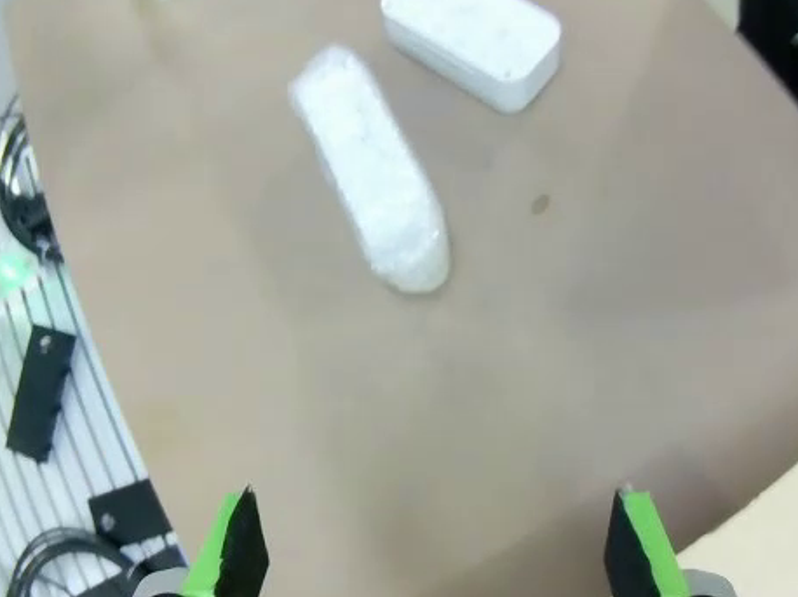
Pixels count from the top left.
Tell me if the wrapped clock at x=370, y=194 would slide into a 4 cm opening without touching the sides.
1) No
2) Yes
1)
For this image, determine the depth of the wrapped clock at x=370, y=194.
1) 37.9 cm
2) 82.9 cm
1)
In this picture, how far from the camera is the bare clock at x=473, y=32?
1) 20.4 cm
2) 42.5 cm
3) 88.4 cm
2)
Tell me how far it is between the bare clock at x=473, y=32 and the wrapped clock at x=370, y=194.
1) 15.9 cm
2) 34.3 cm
1)
